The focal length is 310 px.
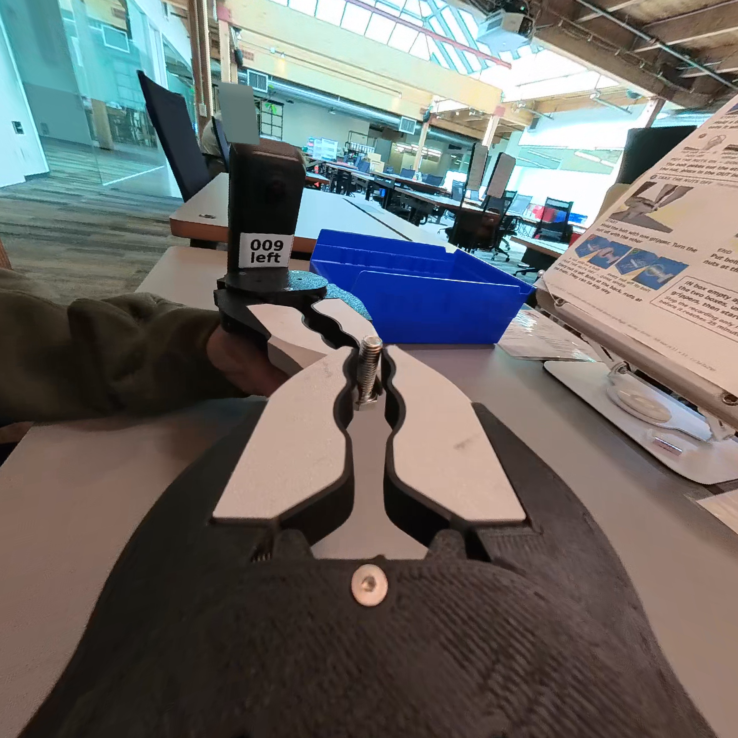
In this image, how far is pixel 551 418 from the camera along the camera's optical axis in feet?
1.200

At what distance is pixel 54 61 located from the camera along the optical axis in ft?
11.614

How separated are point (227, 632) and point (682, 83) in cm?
838.0

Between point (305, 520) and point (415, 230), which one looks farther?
point (415, 230)

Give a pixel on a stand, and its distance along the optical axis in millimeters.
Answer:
[654,357], 301 millimeters

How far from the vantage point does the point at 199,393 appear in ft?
0.829

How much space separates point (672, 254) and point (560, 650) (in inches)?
17.68

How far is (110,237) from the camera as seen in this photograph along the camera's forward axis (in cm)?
261.1

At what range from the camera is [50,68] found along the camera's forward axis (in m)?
3.560

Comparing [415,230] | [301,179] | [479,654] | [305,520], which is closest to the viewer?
[479,654]

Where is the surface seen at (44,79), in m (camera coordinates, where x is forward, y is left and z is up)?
(3.581, 3.755, 3.350)

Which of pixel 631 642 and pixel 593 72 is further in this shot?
pixel 593 72

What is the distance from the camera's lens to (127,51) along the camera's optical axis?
4383mm

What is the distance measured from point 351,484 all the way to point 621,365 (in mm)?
553

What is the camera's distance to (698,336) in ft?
0.938

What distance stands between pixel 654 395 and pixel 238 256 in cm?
57.8

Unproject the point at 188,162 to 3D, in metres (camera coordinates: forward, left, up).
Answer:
(1.057, 0.616, 0.704)

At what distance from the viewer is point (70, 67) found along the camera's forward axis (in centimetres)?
361.8
